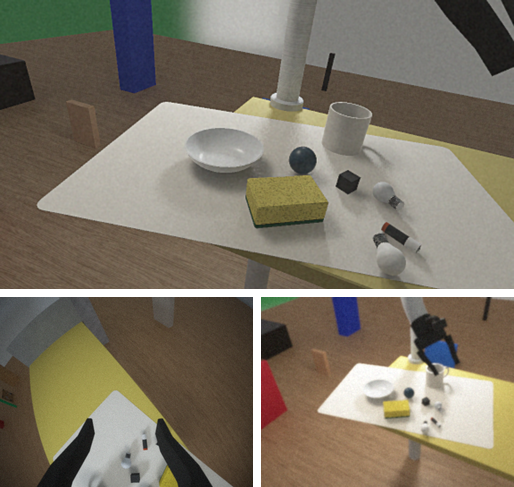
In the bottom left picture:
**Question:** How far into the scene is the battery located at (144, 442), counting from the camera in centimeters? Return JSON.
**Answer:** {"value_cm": 33.8}

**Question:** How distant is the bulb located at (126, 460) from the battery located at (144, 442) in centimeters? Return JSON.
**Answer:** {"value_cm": 7.9}

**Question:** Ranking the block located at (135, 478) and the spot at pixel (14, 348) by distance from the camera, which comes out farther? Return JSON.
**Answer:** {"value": "spot at pixel (14, 348)"}

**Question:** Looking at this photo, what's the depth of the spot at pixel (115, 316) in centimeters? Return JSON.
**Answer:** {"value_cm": 193.4}

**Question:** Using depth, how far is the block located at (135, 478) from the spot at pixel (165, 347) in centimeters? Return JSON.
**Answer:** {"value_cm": 149.8}

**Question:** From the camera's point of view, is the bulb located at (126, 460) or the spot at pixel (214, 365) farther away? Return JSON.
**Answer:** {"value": "spot at pixel (214, 365)"}

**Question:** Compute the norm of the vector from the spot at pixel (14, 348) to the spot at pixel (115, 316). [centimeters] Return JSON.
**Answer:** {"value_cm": 190.2}

